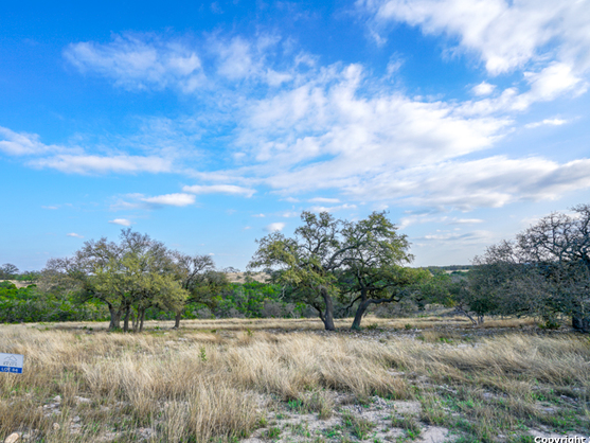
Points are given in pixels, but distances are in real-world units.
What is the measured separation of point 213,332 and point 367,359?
15445mm

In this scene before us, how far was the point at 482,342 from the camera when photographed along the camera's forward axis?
1111 cm

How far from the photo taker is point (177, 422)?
365 centimetres

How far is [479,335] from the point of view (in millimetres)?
15176

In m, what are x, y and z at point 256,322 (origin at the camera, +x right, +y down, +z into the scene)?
(-4.81, 12.57, 35.23)

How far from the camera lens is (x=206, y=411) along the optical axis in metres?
3.98

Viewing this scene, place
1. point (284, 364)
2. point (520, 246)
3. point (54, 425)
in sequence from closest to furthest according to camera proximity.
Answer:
point (54, 425)
point (284, 364)
point (520, 246)

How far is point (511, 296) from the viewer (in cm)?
1420

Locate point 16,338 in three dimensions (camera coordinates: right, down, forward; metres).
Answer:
(-12.24, 5.17, 11.86)

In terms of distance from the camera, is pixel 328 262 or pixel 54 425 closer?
pixel 54 425

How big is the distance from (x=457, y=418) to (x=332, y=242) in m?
17.7

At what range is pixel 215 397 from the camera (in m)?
4.41

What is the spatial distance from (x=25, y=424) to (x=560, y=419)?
749cm

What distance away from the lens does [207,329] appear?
2588 centimetres

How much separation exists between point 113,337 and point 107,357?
646cm

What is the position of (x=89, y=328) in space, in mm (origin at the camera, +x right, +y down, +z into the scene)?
(-19599, 10204, 26184)

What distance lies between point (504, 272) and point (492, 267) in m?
1.01

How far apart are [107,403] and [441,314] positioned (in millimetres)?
52534

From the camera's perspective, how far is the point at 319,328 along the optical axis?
2488 centimetres

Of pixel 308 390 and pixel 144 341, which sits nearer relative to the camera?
pixel 308 390

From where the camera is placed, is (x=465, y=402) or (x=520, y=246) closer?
(x=465, y=402)

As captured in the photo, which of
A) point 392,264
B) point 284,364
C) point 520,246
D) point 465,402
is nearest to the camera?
point 465,402

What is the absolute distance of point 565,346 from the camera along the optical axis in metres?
8.77
